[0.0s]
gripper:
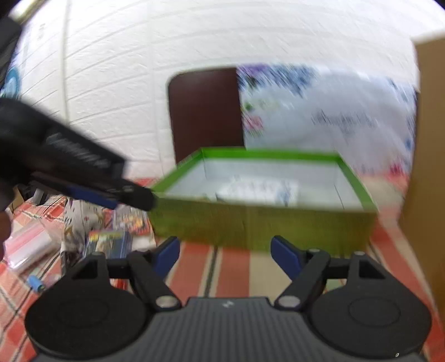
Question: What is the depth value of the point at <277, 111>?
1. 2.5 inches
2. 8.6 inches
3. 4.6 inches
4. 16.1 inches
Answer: 4.

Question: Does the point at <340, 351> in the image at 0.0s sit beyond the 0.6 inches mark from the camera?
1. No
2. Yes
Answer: 2.

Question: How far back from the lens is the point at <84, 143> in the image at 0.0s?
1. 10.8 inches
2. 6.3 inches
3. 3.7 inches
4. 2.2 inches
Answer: 3.

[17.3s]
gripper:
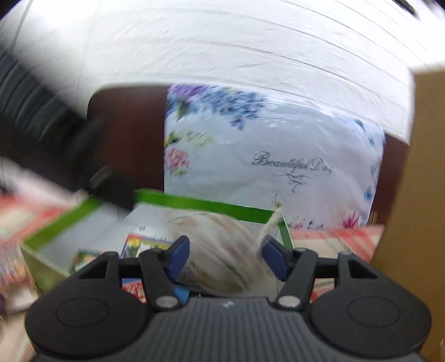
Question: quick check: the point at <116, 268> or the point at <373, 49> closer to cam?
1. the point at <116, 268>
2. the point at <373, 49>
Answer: 1.

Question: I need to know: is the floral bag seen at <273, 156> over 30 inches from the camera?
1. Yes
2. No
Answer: 2.

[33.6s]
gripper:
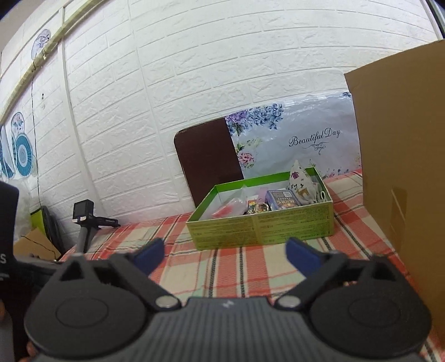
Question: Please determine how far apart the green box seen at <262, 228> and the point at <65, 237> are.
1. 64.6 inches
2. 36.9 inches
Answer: 2.

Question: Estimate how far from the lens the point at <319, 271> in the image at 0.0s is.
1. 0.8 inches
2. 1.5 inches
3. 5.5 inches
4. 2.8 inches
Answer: 4.

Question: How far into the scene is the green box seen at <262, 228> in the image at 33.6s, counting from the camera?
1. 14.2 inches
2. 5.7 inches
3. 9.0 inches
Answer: 1.

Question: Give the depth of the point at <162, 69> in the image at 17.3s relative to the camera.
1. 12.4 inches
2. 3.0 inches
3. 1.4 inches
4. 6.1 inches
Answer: 1.

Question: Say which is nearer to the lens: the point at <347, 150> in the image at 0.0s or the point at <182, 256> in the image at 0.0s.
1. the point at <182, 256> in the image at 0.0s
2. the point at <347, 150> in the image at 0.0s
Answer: 1.

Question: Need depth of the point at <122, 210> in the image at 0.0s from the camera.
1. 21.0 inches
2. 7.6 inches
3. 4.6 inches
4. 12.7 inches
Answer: 4.

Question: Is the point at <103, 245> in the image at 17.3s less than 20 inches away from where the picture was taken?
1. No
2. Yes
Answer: 2.

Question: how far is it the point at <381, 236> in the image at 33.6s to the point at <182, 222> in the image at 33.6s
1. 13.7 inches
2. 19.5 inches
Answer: 2.

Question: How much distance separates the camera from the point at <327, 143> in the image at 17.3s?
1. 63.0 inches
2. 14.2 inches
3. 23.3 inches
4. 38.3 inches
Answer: 2.

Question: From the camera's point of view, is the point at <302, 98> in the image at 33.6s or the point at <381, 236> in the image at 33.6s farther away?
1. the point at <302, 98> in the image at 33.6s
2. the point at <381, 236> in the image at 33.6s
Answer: 1.

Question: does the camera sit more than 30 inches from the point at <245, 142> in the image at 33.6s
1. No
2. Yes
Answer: 1.

